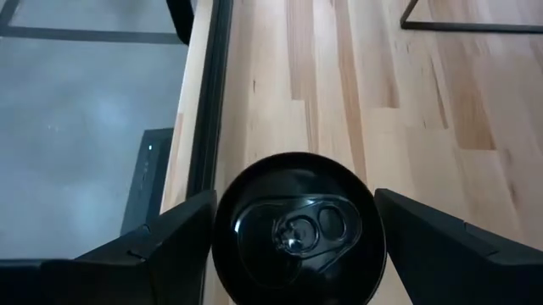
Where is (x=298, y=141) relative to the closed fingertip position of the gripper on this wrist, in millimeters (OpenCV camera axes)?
(14, -32, 158)

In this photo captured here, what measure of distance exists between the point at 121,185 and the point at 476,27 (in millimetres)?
1200

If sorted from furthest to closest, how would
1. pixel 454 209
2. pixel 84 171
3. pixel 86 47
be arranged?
1. pixel 86 47
2. pixel 84 171
3. pixel 454 209

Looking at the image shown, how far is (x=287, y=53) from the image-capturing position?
30.6cm

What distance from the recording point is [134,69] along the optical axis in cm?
132.0

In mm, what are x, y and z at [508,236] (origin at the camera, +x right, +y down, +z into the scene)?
(208, 72, 239)

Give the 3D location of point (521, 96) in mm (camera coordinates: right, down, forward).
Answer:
(270, -64, 295)

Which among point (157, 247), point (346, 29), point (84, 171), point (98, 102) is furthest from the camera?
point (98, 102)

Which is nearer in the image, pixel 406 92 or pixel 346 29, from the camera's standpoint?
pixel 406 92

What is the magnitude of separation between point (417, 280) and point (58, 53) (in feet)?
5.76

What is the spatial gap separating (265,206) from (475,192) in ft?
0.82

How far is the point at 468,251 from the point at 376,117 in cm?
23.4

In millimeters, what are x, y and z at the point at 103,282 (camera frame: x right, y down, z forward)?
(-28, 21, 45)

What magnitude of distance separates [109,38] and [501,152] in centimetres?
164.8

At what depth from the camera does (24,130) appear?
1188 millimetres

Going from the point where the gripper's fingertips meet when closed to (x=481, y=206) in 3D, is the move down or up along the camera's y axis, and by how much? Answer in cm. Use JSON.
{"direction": "down", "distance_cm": 2.8}

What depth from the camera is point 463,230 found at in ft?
0.23

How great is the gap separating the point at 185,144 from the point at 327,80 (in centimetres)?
16.1

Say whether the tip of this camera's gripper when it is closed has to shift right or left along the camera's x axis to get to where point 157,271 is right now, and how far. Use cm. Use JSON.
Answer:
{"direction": "left", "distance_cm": 3.6}

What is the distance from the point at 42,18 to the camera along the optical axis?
141.8 centimetres

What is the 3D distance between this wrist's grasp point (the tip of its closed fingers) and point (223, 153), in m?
0.16

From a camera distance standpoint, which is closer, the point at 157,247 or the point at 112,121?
the point at 157,247

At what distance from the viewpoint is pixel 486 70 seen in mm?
307

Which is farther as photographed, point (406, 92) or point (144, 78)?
point (144, 78)

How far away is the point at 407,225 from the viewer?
3.32 inches

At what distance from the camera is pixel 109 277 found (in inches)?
1.84

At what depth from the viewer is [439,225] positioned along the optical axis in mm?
73
